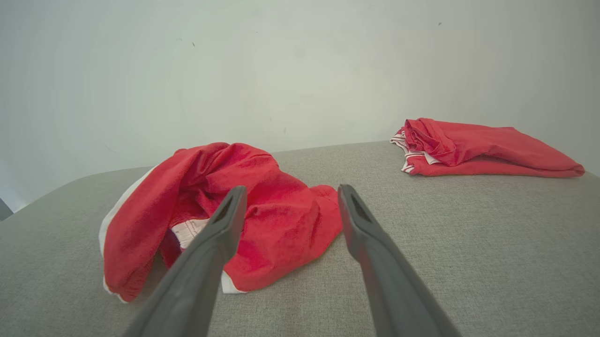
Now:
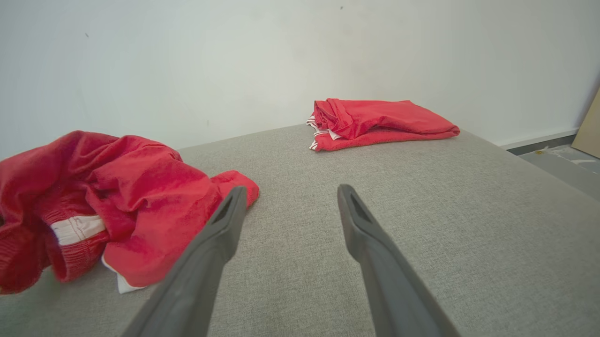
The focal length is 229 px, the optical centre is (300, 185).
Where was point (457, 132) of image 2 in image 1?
[581, 172]
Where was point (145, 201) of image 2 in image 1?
[255, 209]
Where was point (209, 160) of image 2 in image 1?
[295, 170]
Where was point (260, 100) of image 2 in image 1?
[339, 113]
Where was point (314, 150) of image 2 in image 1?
[408, 172]
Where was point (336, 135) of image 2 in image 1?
[434, 160]
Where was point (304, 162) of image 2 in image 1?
[398, 185]
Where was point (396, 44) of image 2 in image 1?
[496, 63]
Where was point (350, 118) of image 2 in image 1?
[451, 142]
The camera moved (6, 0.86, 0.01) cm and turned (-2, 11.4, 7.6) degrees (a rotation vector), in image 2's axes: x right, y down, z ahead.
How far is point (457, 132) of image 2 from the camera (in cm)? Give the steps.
Same point in image 1: (581, 172)
Lens distortion: too large to triangulate
Depth by eye ≈ 34.0 cm
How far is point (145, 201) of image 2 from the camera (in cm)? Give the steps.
Same point in image 1: (255, 209)
Lens distortion: small
With the camera's turn undone = (255, 209) rotated by (2, -11.4, -7.6) degrees = (209, 211)
Shift in x = 209 − 145 = 64 px
Pixels from centre = 209 − 300 = -91 px
Depth = (focal length × move right − pixels from centre × move ahead) ÷ shift = (229 × 6 − (-91) × 0.01) ÷ 64 = (1374 − (-0.91)) ÷ 64 = 1374.91 ÷ 64 = 21.5 cm
